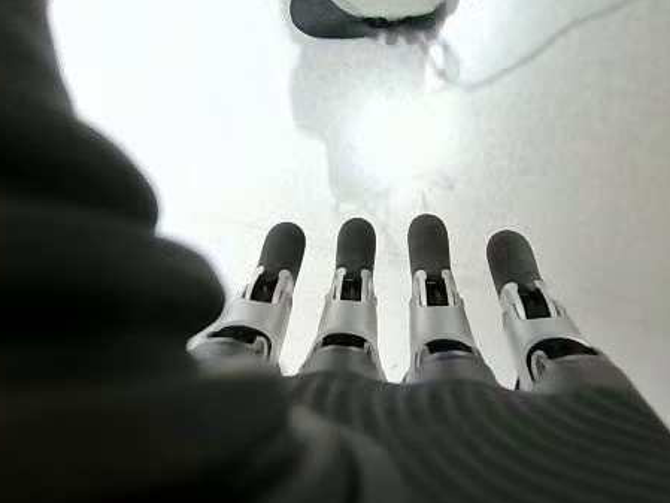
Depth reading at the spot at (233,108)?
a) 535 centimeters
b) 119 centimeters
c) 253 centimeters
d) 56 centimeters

d

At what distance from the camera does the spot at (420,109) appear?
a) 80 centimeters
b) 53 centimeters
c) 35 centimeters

b

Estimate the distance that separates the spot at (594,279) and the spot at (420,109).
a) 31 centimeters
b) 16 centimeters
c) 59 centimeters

a

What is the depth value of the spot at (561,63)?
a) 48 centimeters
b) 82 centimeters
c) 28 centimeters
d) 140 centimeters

a

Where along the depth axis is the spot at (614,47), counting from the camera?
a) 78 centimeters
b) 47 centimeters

b

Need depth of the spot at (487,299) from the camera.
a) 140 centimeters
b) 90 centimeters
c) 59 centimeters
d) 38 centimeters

c

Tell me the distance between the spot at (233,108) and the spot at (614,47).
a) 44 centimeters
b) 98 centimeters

a

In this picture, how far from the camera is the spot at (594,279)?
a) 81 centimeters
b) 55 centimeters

b

